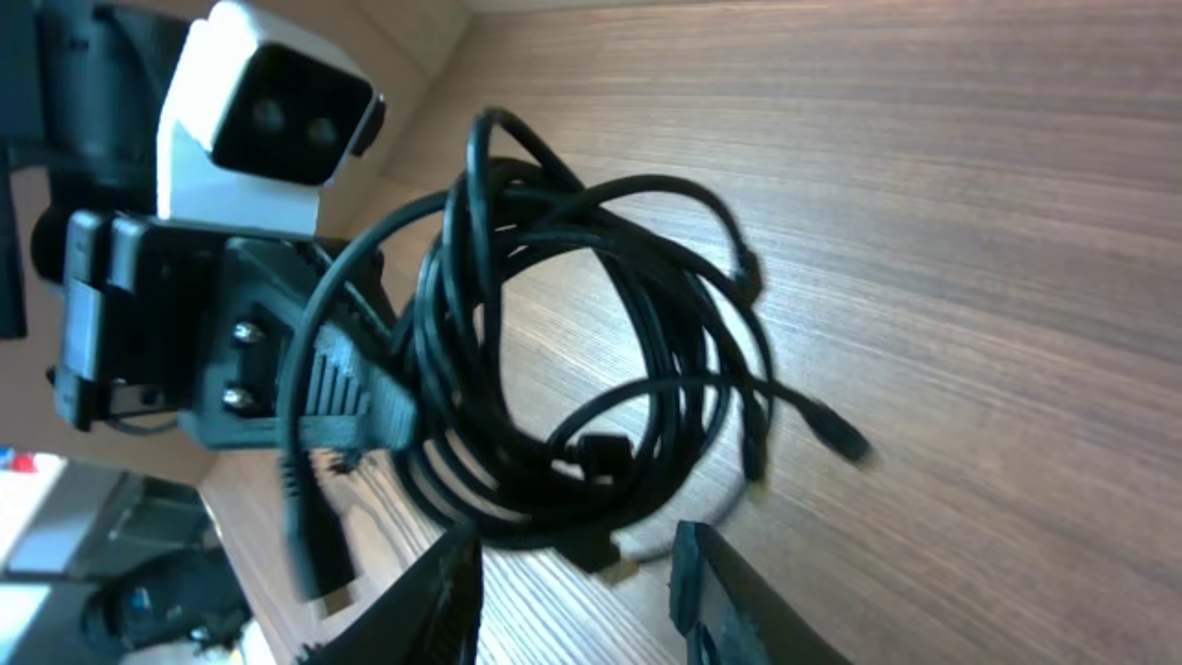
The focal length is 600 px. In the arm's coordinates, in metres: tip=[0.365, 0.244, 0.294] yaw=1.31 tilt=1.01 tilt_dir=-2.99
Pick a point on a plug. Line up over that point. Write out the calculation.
Plug: at (314, 532)
Where the gripper would land: (890, 607)
Error right in the picture ≈ -0.093 m
Error up in the picture ≈ 0.010 m
Picture right, in the arm's axes = (cos(yaw), sin(yaw)) = (cos(1.31), sin(1.31)) = (0.258, 0.966)
Picture up, in the arm's axes = (-sin(yaw), cos(yaw)) = (-0.966, 0.258)
Move = error right · picture right + error up · picture up = -0.093 · (0.258, 0.966) + 0.010 · (-0.966, 0.258) = (-0.034, -0.087) m
Target = tip + move = (0.365, 0.244) + (-0.034, -0.087) = (0.331, 0.157) m
Length of the move = √((-0.034)² + (-0.087)²) = 0.093 m
Lined up already (within 0.02 m)? 0.093 ≥ 0.02, so no
